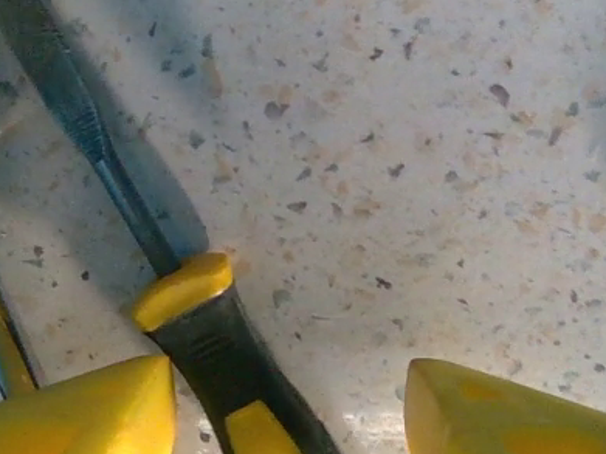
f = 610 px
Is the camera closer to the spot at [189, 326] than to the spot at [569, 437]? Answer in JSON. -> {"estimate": false}
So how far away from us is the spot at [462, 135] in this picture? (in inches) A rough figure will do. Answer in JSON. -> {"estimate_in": 4}
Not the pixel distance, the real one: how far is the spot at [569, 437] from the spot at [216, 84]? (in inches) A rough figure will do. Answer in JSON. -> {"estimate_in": 3}
